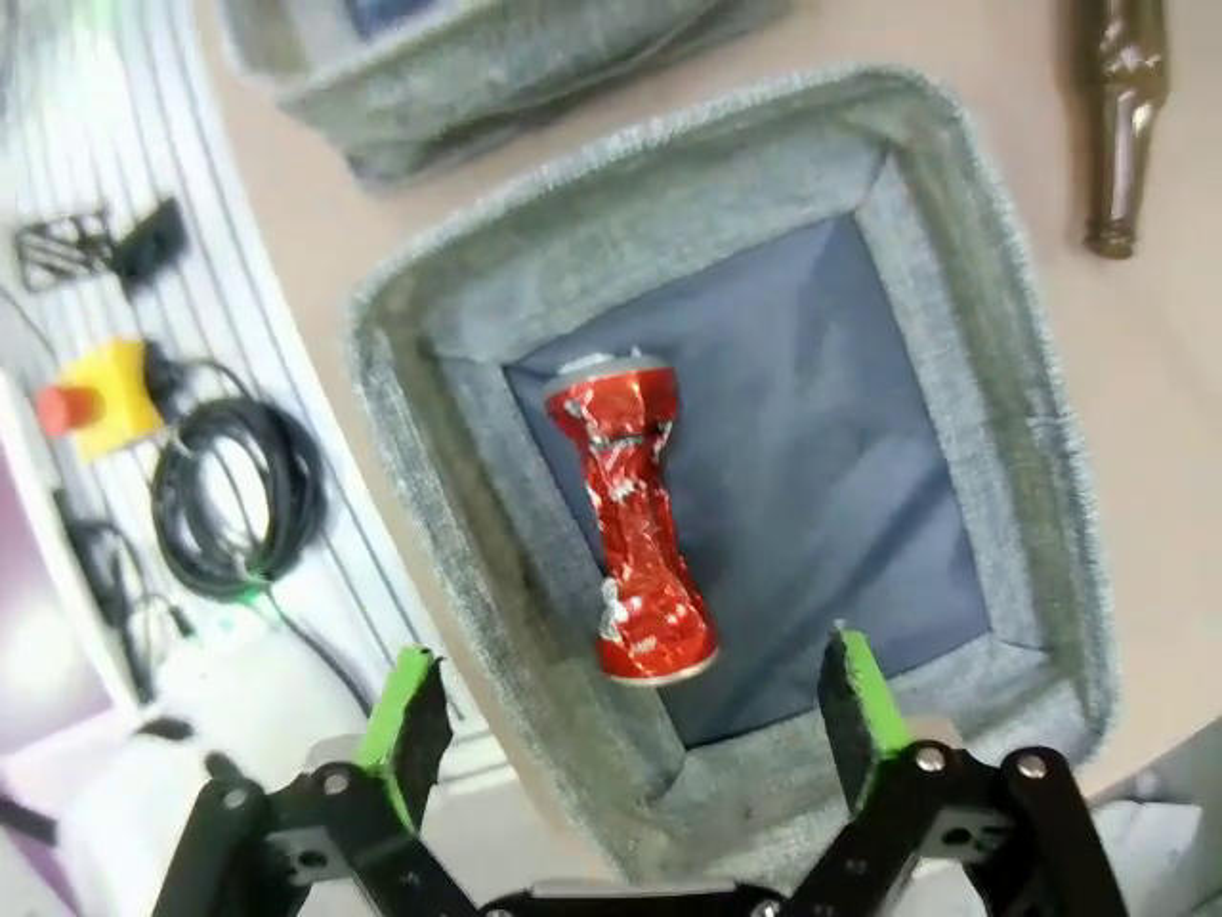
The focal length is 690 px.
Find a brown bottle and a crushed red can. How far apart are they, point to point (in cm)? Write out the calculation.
Brown bottle: at (1127, 29), depth: about 19.4 cm
Crushed red can: at (613, 405), depth: about 24.2 cm
Difference across the image: about 28.3 cm
Depth difference = 24.2 - 19.4 = 4.8 cm
Straight-line distance = sqrt(difference across the image^2 + depth difference^2) = sqrt(28.3^2 + 4.8^2) = 28.7 cm
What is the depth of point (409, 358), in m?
0.267
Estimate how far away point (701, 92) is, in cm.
26.8
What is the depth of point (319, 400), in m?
0.458
